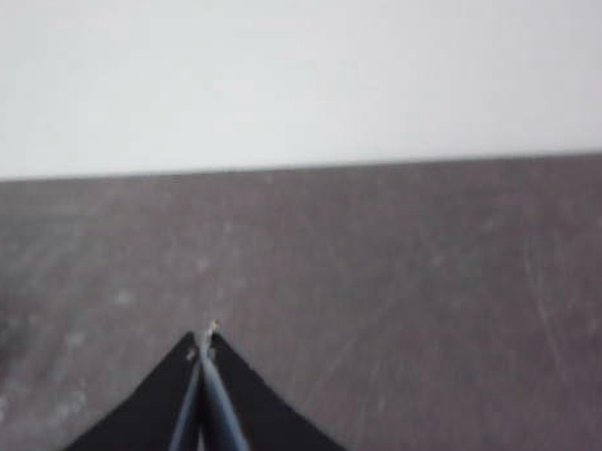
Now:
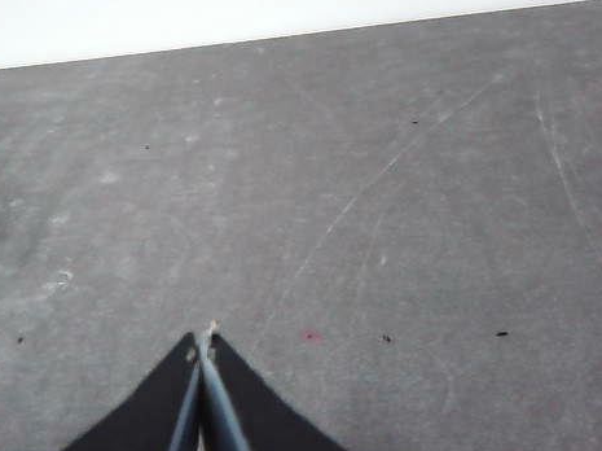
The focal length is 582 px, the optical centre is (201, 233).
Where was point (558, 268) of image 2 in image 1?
[544, 426]
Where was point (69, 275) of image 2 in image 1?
[82, 397]
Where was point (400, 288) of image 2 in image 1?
[397, 435]
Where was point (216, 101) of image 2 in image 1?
[227, 228]
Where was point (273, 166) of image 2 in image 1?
[279, 298]
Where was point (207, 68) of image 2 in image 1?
[219, 193]
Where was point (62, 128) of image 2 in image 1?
[81, 245]
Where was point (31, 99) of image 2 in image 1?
[53, 212]
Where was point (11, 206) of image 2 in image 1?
[29, 322]
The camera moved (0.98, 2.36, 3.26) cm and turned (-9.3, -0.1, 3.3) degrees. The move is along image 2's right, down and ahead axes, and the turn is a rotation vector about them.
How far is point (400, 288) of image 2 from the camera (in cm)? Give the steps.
In image 1: (397, 435)
Lens distortion: small
With the camera's turn undone = (397, 435) rotated by (9.3, 0.1, -3.3) degrees = (399, 323)
Shift in y = 323 - 288 = 35 px
Pixels from centre = 323 - 233 = 90 px
Depth = (focal length * move down - pixels from centre * move ahead) / shift = (582 * 2.36 - 90 * 3.26) / 35 = (1373.52 - 293.4) / 35 = 1080.12 / 35 = 30.9 cm
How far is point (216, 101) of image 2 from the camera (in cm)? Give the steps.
In image 1: (227, 228)
Lens distortion: small
With the camera's turn undone = (227, 228) rotated by (9.3, 0.1, -3.3) degrees = (225, 131)
Shift in y = 131 - 101 = 30 px
Pixels from centre = 131 - 233 = -102 px
Depth = (focal length * move down - pixels from centre * move ahead) / shift = (582 * 2.36 - (-102) * 3.26) / 30 = (1373.52 - (-332.52)) / 30 = 1706.04 / 30 = 56.9 cm
